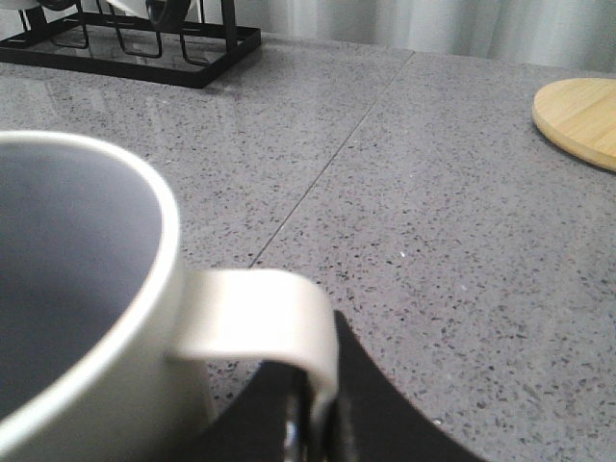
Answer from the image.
How far off is the surface at (542, 18) from whoever took this picture? Tell me briefly.
Roughly 44.8cm.
How far off is the surface at (378, 91) from whoever took this picture? Tell me briefly.
Roughly 38.6cm.
How far off is the surface at (126, 74) from whoever took this picture? Tell me briefly.
Roughly 40.6cm.
How far off is the surface at (302, 69) from whoever took this picture? Tell me briefly.
Roughly 42.7cm.
How far off is the surface at (545, 200) from whoever took this picture? Tell me briefly.
Roughly 26.2cm.
How far off is the surface at (472, 415) from whoever took this picture? Tell me briefly.
Roughly 16.0cm.
Quick one: depth of the surface at (580, 190)? Tell me briefly.
27.0cm.
What's the straight distance from the surface at (378, 91) over to the surface at (126, 74)? Tell me briefly.
Straight line: 21.4cm.
